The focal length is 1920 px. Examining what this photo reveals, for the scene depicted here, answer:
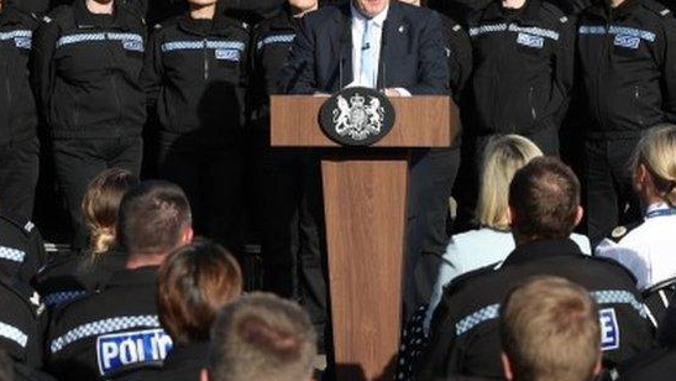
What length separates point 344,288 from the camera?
7453mm

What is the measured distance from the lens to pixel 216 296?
503 cm

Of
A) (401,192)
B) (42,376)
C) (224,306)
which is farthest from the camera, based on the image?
(401,192)

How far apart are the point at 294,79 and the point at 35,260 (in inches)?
60.4

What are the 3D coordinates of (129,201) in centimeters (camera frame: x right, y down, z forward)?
(-66, 3, 604)

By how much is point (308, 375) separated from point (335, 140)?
318 cm

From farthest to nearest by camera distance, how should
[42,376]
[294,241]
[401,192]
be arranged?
[294,241] > [401,192] > [42,376]

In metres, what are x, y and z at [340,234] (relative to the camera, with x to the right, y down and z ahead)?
(0.01, 0.17, 7.43)

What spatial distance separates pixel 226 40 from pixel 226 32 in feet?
0.14

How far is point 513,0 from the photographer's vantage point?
10.4 m

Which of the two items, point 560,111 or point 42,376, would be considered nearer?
point 42,376

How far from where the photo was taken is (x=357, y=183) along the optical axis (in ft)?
24.3

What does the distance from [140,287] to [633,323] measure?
1.50 meters

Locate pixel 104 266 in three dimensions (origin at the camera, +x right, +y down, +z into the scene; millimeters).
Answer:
(-813, 265, 6675)

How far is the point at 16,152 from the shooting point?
10.5 meters

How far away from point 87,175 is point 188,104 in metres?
0.68

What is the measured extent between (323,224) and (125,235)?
1860 mm

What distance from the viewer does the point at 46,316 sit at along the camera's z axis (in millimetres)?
6207

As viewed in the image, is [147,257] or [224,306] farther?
[147,257]

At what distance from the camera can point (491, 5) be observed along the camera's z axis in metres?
10.5

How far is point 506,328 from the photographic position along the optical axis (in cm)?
434

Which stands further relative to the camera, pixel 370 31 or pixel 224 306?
pixel 370 31

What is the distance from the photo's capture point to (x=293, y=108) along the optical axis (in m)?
7.34
